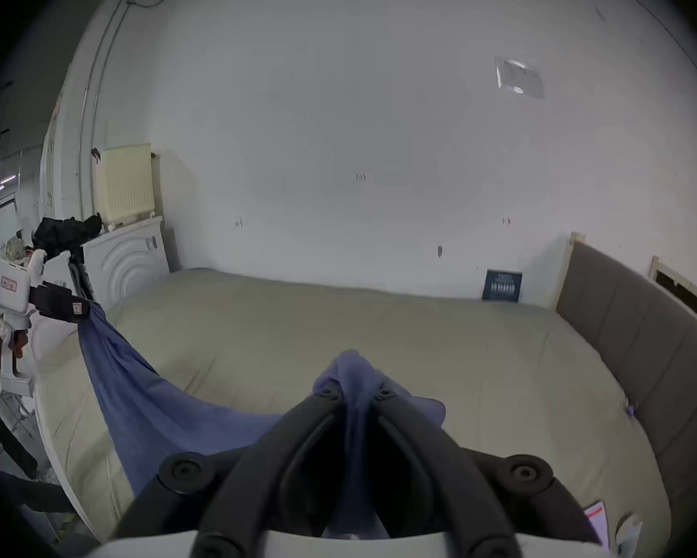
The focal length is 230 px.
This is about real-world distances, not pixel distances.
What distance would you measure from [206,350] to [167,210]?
121.0 cm

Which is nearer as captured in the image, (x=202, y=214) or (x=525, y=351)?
(x=525, y=351)

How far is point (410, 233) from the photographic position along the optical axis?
0.914 meters

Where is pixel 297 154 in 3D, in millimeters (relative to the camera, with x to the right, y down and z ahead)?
(-227, -537, 901)

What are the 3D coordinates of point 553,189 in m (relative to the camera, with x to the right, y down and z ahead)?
(0.852, -0.376, 0.670)

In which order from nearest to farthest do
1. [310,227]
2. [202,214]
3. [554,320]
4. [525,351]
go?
[525,351], [554,320], [310,227], [202,214]

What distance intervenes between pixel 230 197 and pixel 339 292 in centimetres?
74.8

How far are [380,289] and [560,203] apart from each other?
912mm

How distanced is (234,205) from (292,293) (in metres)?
0.568

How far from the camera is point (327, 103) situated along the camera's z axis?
0.786 meters

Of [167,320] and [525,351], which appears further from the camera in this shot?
[167,320]

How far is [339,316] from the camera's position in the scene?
0.797 m

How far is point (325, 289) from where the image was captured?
3.307 feet

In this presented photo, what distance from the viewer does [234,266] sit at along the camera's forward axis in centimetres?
120.6

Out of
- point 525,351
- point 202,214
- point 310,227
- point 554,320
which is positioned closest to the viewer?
point 525,351

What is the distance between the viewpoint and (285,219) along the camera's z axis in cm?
102.8

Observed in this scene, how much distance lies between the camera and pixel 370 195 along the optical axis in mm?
898

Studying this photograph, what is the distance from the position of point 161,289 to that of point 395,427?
4.383 feet

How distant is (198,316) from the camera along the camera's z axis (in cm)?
76.3

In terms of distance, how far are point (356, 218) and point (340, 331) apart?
477 mm

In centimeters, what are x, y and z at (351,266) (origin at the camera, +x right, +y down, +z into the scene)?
(1.2, -5.5, 103.1)

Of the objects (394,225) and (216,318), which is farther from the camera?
(394,225)

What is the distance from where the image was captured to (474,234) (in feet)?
2.778
